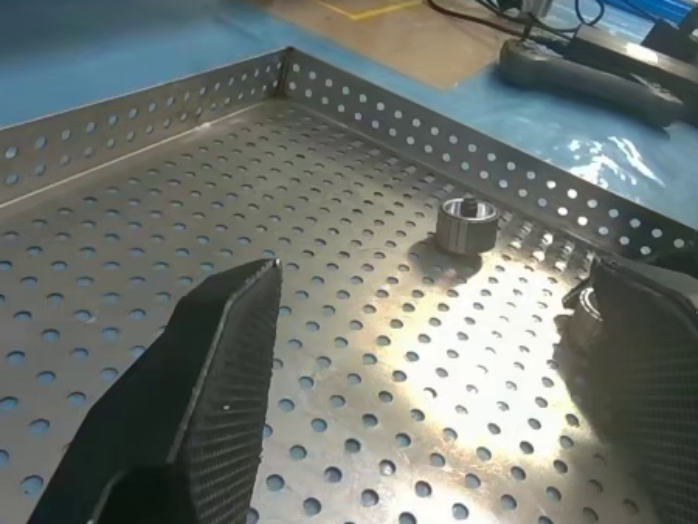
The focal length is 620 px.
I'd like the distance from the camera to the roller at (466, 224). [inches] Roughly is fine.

That's 13 inches.

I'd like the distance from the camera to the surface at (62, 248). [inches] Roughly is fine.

That's 11 inches.

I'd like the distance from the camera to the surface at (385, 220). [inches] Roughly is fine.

That's 14 inches.

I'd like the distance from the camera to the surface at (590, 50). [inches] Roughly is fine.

That's 28 inches.

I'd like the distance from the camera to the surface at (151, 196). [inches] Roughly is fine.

That's 13 inches.

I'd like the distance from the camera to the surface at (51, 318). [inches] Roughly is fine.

That's 10 inches.

